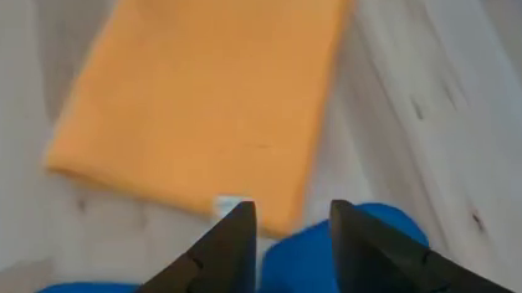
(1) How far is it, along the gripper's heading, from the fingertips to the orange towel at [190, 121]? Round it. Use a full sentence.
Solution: In the pointing direction, the distance still to close between the jaws and the orange towel at [190, 121] is 13 centimetres.
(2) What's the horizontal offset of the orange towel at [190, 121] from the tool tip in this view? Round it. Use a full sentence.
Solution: Relative to the jaws, the side-to-side position of the orange towel at [190, 121] is 5 centimetres left.
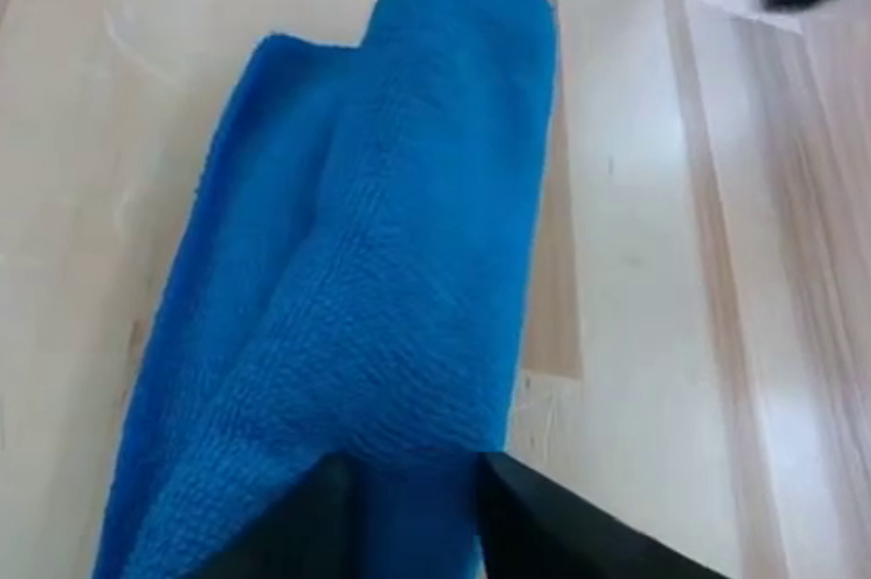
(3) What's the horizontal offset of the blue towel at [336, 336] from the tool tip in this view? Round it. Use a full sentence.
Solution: Relative to the jaws, the side-to-side position of the blue towel at [336, 336] is 1 centimetre left.
